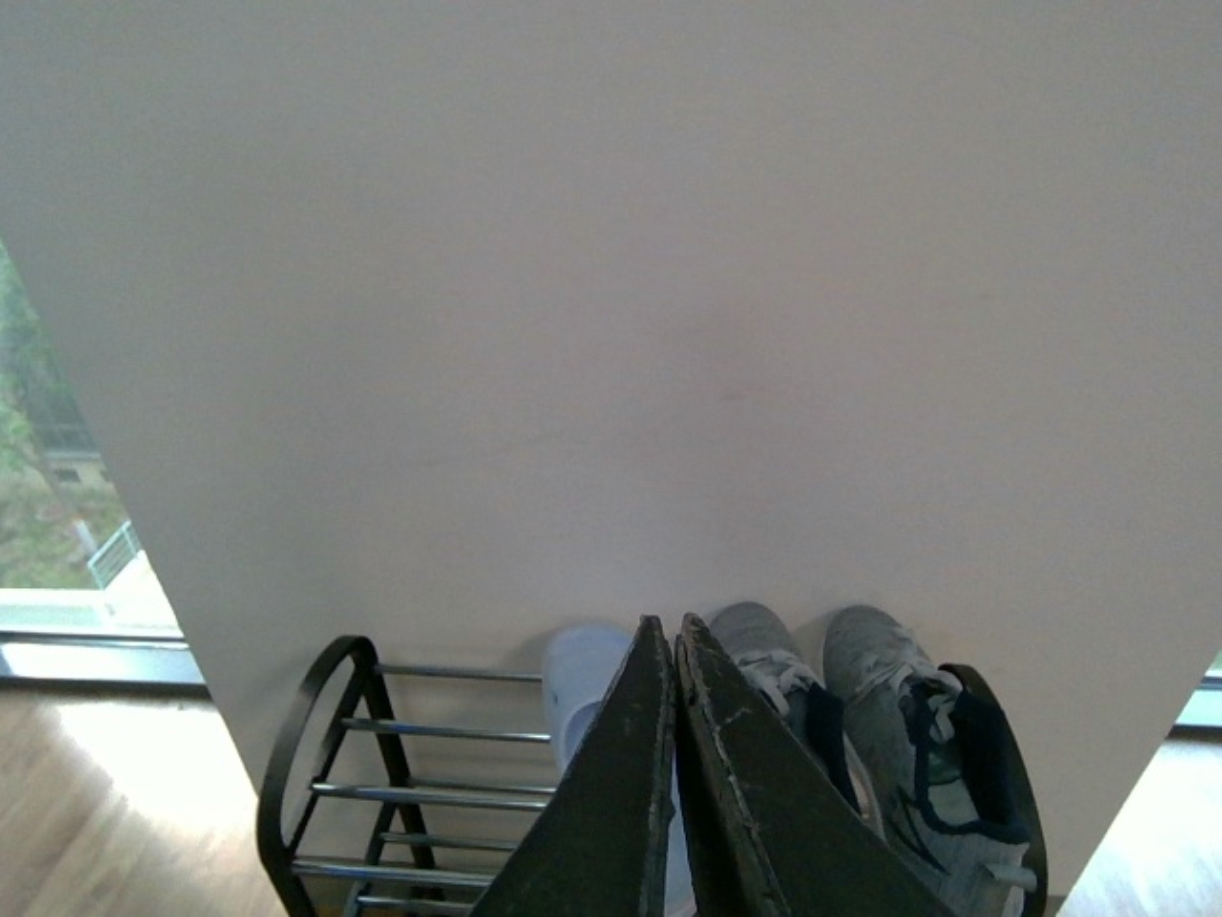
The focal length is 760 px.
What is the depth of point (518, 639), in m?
0.678
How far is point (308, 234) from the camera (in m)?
0.487
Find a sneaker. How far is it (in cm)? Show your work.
Position in the image: (927, 736)
Opposite edges: (872, 785), (1004, 734)
Apparent span = √((1004 - 872)² + (785 - 734)²) = 142 px
True span ≈ 8.6 cm
Distance from the camera = focal length · true span / apparent span = 760 · 8.6 / 142 = 46.0 cm
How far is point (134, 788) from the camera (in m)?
1.272
